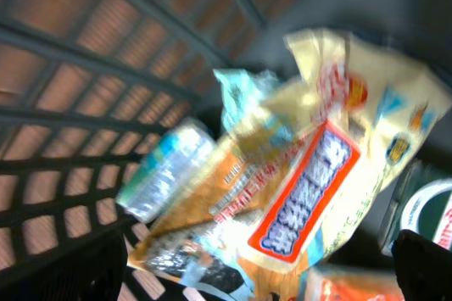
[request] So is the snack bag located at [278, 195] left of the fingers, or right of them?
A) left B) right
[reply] B
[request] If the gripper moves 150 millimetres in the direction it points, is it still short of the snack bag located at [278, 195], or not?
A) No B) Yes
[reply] A
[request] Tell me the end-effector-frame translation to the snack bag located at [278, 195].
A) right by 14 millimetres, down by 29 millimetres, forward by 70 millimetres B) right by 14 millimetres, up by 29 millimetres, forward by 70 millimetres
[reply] A
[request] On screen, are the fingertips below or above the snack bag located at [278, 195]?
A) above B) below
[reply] B
